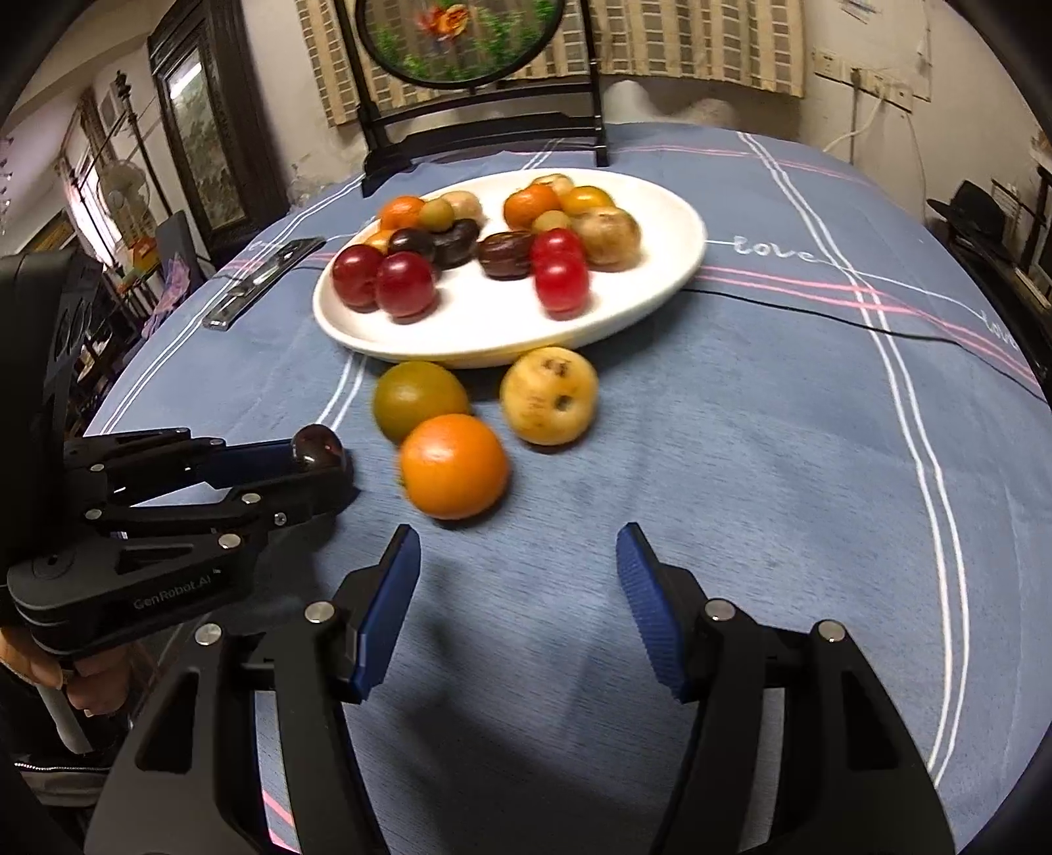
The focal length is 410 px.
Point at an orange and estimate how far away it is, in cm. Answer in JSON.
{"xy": [452, 465], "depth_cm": 12.9}
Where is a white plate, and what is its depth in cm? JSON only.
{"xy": [487, 328], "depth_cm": 21.3}
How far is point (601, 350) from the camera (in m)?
0.194
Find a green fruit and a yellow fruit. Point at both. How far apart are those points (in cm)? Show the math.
Green fruit: pixel (418, 399), depth ≈ 15.4 cm
Yellow fruit: pixel (550, 394), depth ≈ 14.5 cm
Gap across the image ≈ 5.1 cm
Depth gap = 15.4 − 14.5 = 0.9 cm
Total distance = √(gap across the image² + depth gap²) = √(5.1² + 0.9²) = 5.2 cm
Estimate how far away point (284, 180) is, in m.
1.231
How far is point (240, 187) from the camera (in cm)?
107.9
